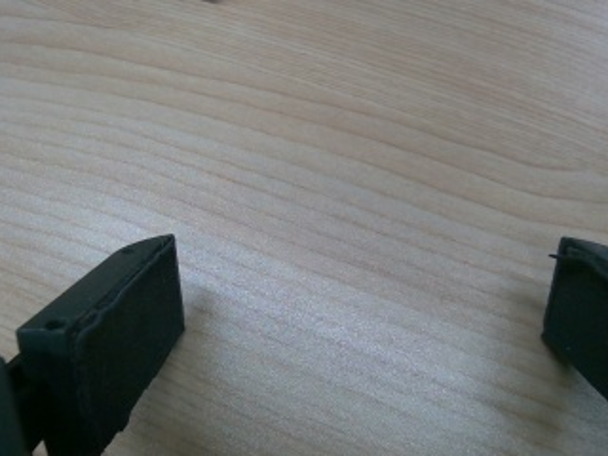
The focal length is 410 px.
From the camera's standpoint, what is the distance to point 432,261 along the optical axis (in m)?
0.108

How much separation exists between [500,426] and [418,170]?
70 millimetres

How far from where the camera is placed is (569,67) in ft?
0.443

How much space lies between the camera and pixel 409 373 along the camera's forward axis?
0.096 meters

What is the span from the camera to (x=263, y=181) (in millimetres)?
121

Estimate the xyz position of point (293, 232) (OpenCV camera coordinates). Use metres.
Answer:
(-0.003, 0.001, 0.114)

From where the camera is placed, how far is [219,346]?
0.101 metres

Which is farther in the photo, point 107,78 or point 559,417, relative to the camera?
point 107,78

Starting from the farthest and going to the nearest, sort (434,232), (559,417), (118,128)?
1. (118,128)
2. (434,232)
3. (559,417)

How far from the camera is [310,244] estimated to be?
0.112 metres

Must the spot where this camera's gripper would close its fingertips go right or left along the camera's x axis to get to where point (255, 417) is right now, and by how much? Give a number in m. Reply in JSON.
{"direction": "left", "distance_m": 0.026}

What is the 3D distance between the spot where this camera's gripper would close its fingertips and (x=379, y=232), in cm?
0.8

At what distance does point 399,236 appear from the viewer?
111 millimetres

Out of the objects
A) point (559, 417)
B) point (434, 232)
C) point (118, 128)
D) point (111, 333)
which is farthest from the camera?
point (118, 128)

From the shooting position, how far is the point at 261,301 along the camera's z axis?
106mm

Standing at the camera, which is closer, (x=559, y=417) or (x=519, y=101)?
(x=559, y=417)

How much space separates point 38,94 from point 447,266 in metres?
0.140

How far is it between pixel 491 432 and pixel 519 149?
8.0 cm

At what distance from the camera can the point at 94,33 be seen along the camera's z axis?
0.152 metres

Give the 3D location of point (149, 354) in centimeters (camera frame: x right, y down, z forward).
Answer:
(-2.8, 2.3, 7.5)

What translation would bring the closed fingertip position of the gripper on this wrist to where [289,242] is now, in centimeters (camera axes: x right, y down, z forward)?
(-1.9, -0.3, 0.1)

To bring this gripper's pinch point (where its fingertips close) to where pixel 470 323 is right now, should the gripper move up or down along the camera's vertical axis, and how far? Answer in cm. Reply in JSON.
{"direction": "down", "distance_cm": 1.7}

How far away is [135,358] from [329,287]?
50 mm

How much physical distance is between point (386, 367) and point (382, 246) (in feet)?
0.103

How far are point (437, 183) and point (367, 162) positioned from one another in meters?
0.021

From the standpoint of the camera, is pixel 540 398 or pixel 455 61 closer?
pixel 540 398

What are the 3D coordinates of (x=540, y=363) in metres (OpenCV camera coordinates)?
(0.057, 0.032, 0.095)
